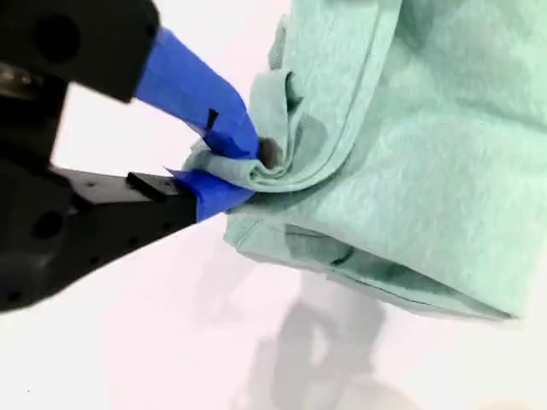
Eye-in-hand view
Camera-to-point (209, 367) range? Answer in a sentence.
In this image, the depth of point (209, 367) is roughly 8.0 inches.
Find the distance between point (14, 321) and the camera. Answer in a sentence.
The distance from the camera to point (14, 321) is 13.5 inches.
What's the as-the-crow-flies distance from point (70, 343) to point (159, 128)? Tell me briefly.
Straight-line distance, point (70, 343) to point (159, 128): 7.5 inches.
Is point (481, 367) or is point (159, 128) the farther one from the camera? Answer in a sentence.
Checking point (481, 367) against point (159, 128), the farther from the camera turns out to be point (159, 128).
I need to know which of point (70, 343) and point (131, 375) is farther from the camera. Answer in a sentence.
Of point (70, 343) and point (131, 375), the one farther from the camera is point (70, 343).
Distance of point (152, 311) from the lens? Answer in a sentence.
From the viewpoint of this photo, point (152, 311) is 9.2 inches away.
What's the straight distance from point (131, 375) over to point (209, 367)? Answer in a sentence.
The distance from point (131, 375) to point (209, 367) is 3.0 inches.
